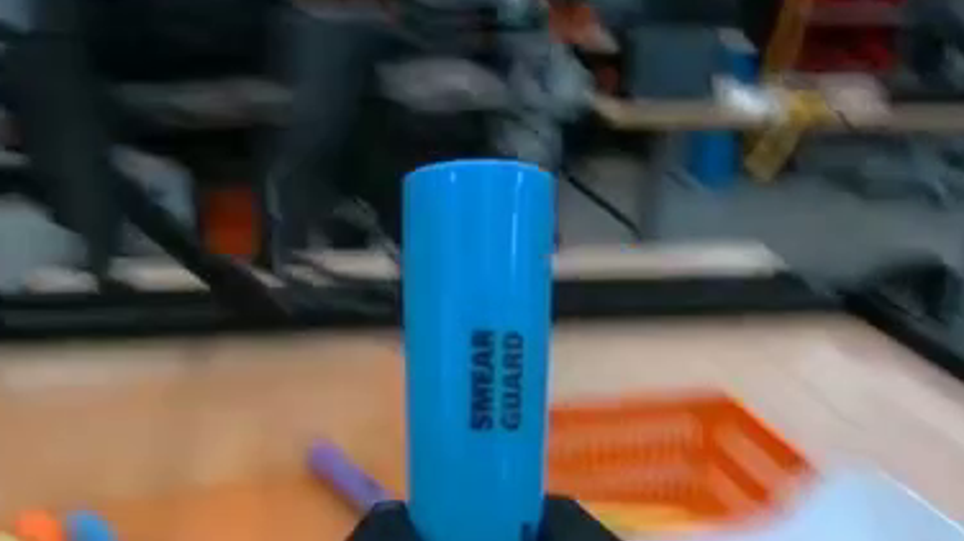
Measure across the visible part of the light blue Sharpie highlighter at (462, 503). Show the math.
True size ≈ 1.5 cm
Edge pixels: (408, 503), (542, 503)
Size in pixels = 542 − 408 = 134 px
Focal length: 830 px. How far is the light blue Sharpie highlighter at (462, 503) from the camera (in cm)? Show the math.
Depth = focal length × true size / size in pixels = 830 × 1.5 / 134 = 9.3 cm
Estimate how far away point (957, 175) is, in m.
3.725
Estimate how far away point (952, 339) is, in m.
0.611
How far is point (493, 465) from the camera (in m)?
0.092
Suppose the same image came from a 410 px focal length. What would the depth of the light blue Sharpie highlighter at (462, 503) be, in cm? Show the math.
Depth = focal length × true size / size in pixels = 410 × 1.5 / 134 = 4.6 cm
